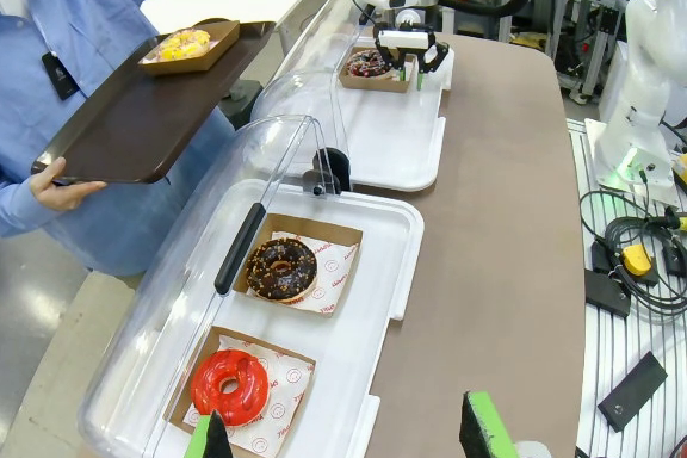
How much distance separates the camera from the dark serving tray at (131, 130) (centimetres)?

51.5 centimetres

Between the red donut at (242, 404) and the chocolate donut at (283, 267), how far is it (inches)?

7.3 inches

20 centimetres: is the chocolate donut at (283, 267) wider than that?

no

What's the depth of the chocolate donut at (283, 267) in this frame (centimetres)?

55.6 centimetres

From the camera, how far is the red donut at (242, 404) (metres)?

0.461 metres

